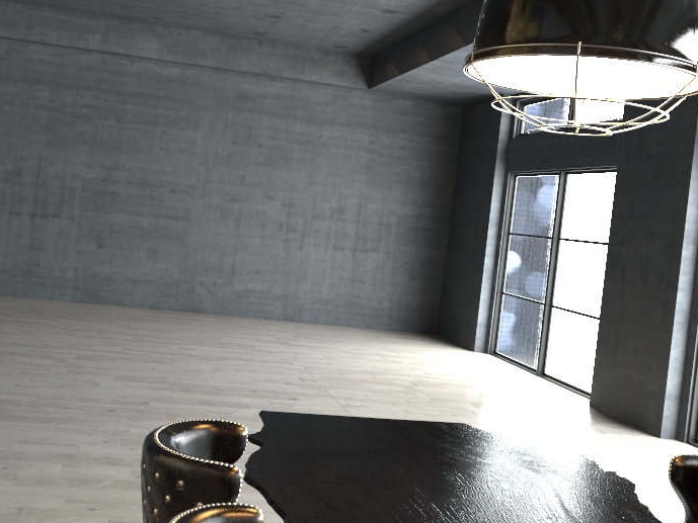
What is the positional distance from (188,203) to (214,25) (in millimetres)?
2750

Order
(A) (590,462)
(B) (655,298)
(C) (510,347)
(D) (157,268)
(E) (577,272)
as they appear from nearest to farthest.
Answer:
(A) (590,462)
(B) (655,298)
(E) (577,272)
(C) (510,347)
(D) (157,268)

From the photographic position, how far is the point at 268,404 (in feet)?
26.6

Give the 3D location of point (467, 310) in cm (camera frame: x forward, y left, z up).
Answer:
(1374, -179, -73)

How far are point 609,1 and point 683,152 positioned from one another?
23.6ft

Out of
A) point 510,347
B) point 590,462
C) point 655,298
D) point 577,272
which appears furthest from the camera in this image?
point 510,347

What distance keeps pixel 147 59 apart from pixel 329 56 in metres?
2.83

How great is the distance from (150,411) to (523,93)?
7.86 m

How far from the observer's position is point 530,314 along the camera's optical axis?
12.3 metres

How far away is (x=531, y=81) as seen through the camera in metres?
2.64

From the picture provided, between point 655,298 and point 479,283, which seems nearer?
point 655,298

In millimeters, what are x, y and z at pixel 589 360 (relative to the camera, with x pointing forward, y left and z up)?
(10682, -2796, -1152)

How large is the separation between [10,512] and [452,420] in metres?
4.57

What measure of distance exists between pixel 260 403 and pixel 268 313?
6171mm

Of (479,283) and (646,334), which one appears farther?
(479,283)

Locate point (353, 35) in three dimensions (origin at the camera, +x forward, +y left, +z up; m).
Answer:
(12.68, -0.06, 3.22)

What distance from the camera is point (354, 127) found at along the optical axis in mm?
14348

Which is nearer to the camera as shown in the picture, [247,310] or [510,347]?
[510,347]

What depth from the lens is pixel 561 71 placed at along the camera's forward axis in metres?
2.64

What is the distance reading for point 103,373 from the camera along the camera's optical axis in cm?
853

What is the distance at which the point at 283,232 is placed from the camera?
14.2 m

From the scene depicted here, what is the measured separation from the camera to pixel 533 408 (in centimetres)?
948

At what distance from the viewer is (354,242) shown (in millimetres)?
14488
